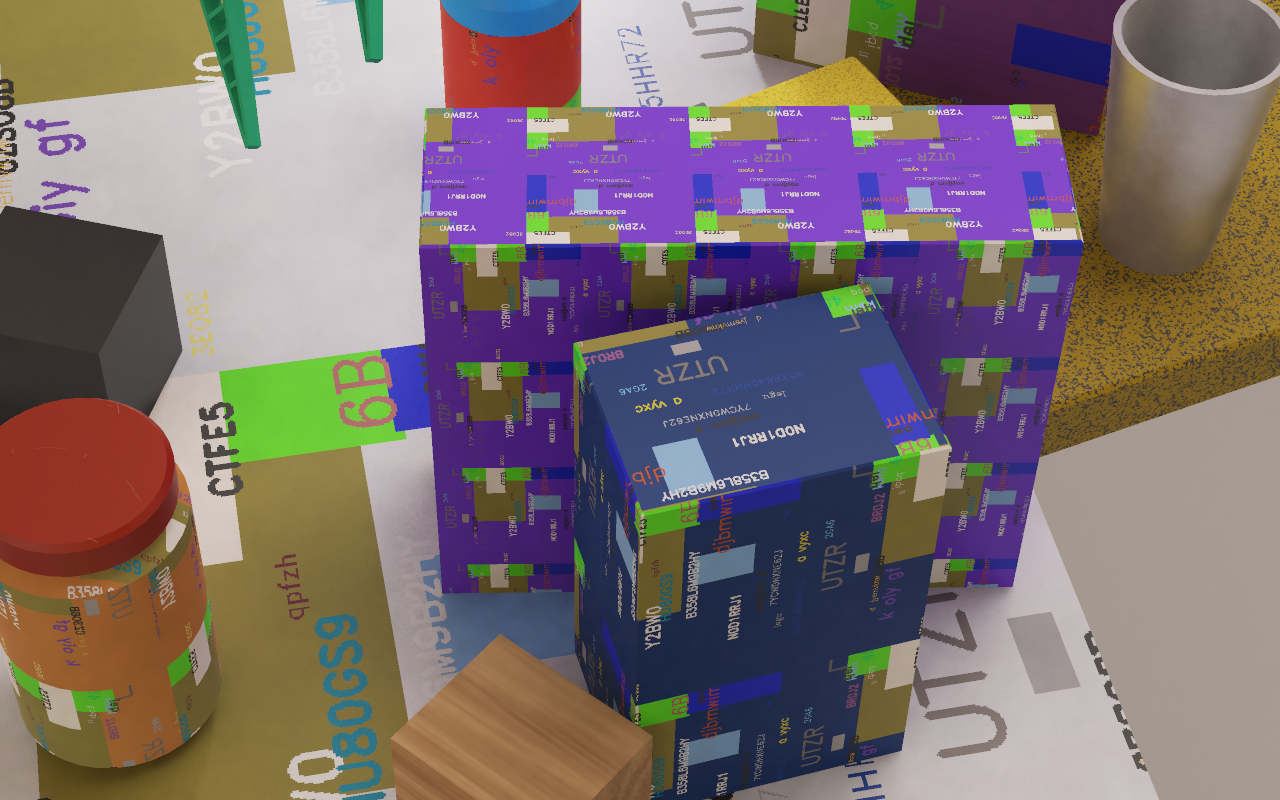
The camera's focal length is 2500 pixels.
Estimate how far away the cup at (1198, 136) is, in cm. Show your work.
Real span: about 5.6 cm
Endpoints: (1105, 129), (1256, 141)
Span in pixels = sqrt((1256 - 1105)^2 + (141 - 129)^2) = 151 px
Distance = focal length * real span / span in pixels = 2500 * 5.6 / 151 = 92.7 cm
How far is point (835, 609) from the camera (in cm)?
75.5
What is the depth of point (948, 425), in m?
0.81
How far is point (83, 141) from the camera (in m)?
1.02
